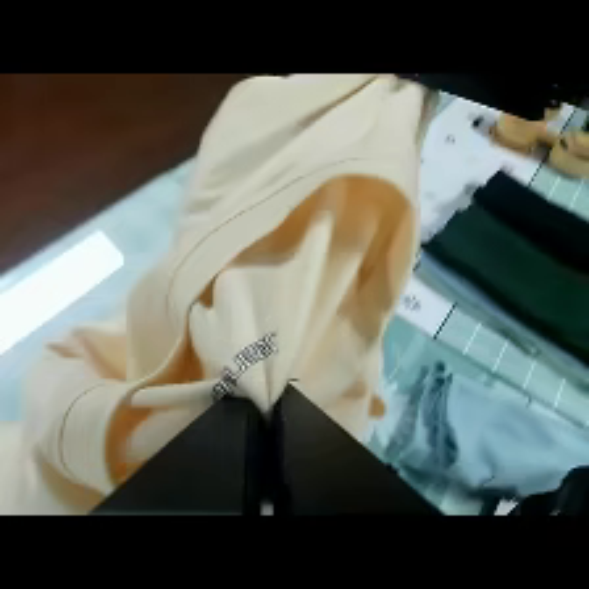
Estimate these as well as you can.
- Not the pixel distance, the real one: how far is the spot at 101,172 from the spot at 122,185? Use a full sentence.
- The Euclidean distance from the spot at 101,172 to the spot at 122,185 measures 8 cm.
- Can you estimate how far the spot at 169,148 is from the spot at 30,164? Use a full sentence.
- The distance of the spot at 30,164 from the spot at 169,148 is about 47 cm.
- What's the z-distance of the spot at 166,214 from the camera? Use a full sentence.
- Seen from the camera, the spot at 166,214 lies at a depth of 98 cm.
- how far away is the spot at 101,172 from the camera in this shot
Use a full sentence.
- The spot at 101,172 appears at a camera distance of 204 cm.
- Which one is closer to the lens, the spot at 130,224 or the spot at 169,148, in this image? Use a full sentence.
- Comparing how far the spot at 130,224 and the spot at 169,148 are from the camera, the nearer is the spot at 130,224.
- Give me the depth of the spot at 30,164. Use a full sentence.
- The spot at 30,164 has a depth from the camera of 197 cm.
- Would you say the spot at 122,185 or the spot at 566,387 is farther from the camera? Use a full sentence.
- Looking at the spot at 122,185 and the spot at 566,387, the one further back is the spot at 122,185.
